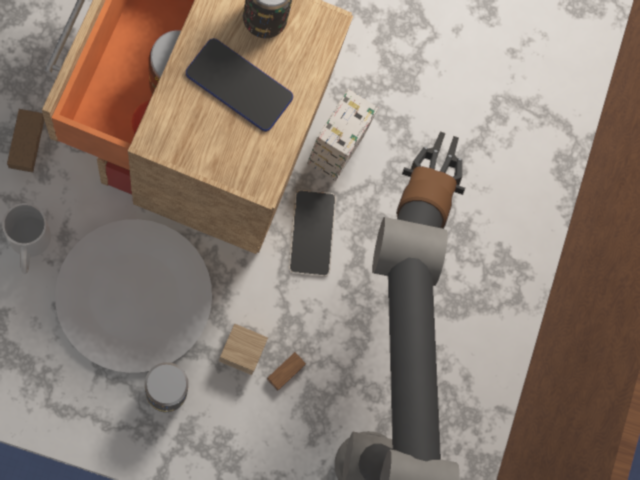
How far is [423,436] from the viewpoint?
5.537 feet

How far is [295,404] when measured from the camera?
2.199m

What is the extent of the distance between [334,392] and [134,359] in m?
0.324

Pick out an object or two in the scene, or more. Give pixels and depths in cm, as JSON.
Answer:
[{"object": "box", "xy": [25, 140], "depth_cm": 220.7}]

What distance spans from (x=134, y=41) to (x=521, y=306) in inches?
30.02

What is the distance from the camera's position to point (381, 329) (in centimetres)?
224.0

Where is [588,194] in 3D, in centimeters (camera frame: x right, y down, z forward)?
(43.9, -7.4, 224.4)

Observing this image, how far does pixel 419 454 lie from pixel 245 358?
53.3 centimetres

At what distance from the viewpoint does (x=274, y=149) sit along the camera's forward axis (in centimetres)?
194.6

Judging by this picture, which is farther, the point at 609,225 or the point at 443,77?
the point at 443,77

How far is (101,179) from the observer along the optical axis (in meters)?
2.201

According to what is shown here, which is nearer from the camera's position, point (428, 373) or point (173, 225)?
point (428, 373)

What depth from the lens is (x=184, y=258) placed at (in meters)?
2.215

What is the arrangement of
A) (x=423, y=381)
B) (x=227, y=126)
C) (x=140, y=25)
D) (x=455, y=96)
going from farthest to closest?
(x=455, y=96) > (x=140, y=25) > (x=227, y=126) > (x=423, y=381)

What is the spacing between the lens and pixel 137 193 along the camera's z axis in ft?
7.054

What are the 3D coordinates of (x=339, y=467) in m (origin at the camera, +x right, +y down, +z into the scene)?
(0.031, 0.356, 2.151)

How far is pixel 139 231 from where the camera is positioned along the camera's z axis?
2.215 m

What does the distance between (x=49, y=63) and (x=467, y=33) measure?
744mm
